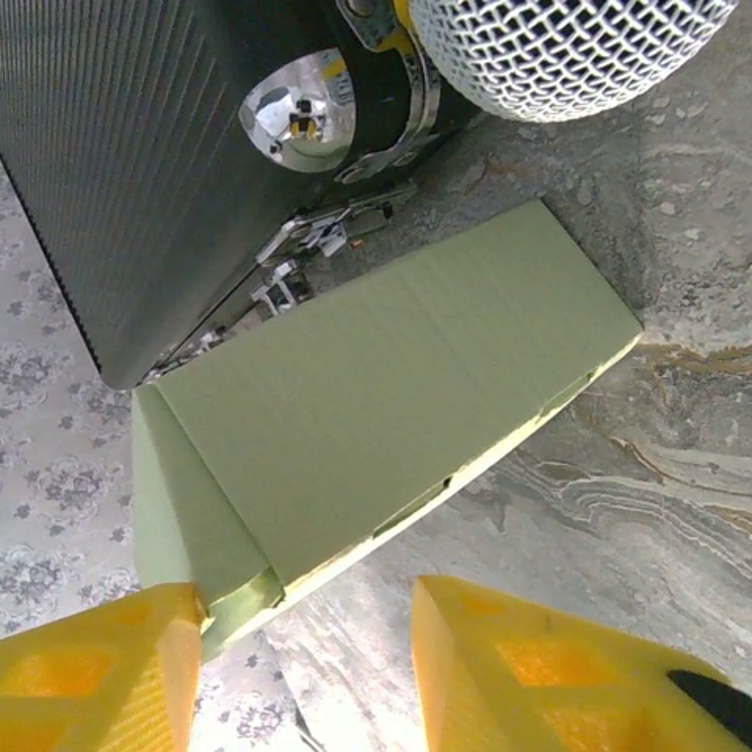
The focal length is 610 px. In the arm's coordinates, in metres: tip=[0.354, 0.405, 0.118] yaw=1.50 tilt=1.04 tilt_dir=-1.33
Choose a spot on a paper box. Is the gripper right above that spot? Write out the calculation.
Paper box: pixel (379, 409)
Going straight down, the gripper lands at: (684, 382)
Error right in the picture ≈ -0.020 m
Error up in the picture ≈ 0.012 m, after correcting for the viewing angle (in raw pixels, the point is below the landing spot)
Picture right, in the arm's axes = (cos(yaw), sin(yaw)) = (cos(1.50), sin(1.50)) = (0.071, 0.997)
Picture up, in the arm's axes = (-sin(yaw), cos(yaw)) = (-0.997, 0.071)
Move = error right × picture right + error up × picture up = -0.020 × (0.071, 0.997) + 0.012 × (-0.997, 0.071) = (-0.013, -0.019) m
New position = tip + move = (0.354, 0.405) + (-0.013, -0.019) = (0.341, 0.386) m
Length of the move = √((-0.013)² + (-0.019)²) = 0.023 m
Lined up (within 0.02 m)? 0.023 ≥ 0.02, so no
